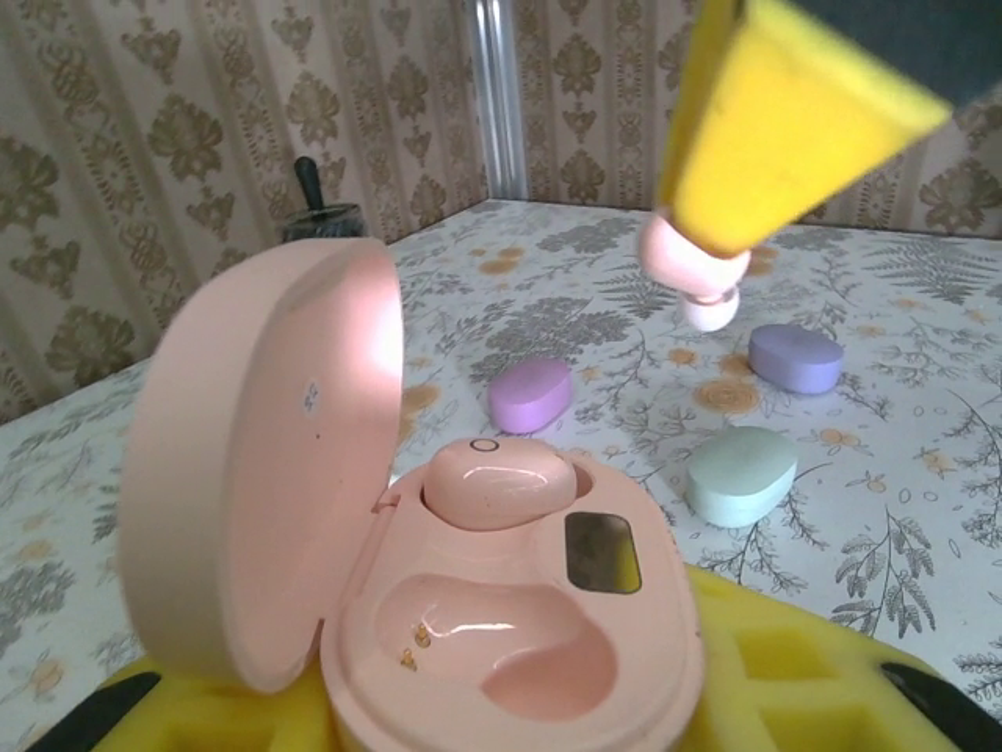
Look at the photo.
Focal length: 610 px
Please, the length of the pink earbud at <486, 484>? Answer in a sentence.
The longest visible dimension of the pink earbud at <486, 484> is 0.02 metres.
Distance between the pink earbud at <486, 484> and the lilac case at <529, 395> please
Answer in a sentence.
The real-world distance between the pink earbud at <486, 484> and the lilac case at <529, 395> is approximately 0.28 metres.
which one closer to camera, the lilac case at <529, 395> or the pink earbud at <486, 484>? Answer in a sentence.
Of the lilac case at <529, 395> and the pink earbud at <486, 484>, the shallower in depth is the pink earbud.
